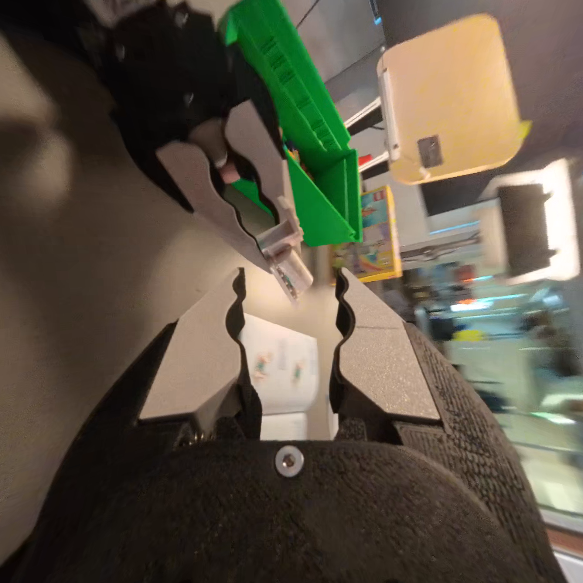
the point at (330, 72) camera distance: 98 inches.
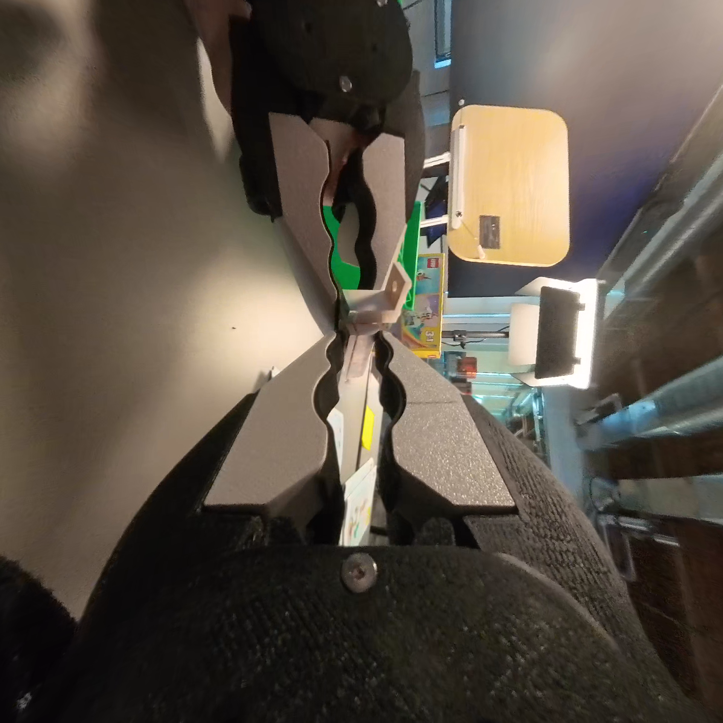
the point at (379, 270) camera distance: 6 inches.
